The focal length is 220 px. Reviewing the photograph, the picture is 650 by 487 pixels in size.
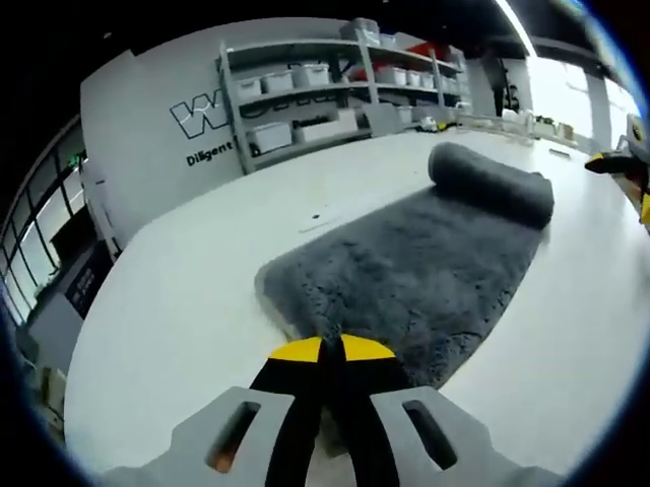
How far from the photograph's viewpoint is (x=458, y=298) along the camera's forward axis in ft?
0.38

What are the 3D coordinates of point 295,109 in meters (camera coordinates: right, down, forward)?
(-0.413, -1.618, 2.218)

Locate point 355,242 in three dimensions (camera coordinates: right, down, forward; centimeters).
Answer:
(2.2, 0.0, 17.7)

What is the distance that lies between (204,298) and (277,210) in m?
0.20

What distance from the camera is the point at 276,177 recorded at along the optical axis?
60.6 centimetres

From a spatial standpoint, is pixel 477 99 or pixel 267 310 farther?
pixel 477 99

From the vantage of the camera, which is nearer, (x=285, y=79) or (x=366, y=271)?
(x=366, y=271)

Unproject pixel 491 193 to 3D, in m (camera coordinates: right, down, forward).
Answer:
(0.177, -0.055, 0.183)

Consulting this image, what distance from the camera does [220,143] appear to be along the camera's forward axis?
6.420 feet

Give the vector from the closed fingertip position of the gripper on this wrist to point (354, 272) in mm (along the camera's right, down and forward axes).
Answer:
(21, -30, 27)

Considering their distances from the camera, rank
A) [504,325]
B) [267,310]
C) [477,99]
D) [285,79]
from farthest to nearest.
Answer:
[477,99], [285,79], [267,310], [504,325]

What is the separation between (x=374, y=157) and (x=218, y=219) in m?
0.43

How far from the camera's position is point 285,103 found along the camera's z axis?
213.4 cm

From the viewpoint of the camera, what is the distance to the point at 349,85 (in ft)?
5.93

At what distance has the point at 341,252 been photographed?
0.17 m

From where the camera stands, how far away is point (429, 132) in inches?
38.96

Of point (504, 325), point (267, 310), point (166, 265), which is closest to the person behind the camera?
point (504, 325)

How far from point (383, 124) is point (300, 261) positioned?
2162mm

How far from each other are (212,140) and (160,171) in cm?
66.6

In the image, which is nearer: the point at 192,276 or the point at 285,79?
the point at 192,276

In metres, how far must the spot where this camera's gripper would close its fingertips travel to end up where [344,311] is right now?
0.01

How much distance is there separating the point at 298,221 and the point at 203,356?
0.21 m

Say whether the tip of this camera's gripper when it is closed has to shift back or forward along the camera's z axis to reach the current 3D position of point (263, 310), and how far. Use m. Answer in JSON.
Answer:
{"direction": "forward", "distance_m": 0.038}

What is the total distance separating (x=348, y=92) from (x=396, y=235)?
2949 millimetres

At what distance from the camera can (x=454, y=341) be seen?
94 mm

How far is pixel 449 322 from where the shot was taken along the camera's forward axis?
4.09 inches

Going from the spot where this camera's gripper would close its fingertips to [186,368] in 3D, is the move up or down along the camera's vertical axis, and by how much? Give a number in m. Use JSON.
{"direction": "down", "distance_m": 0.047}
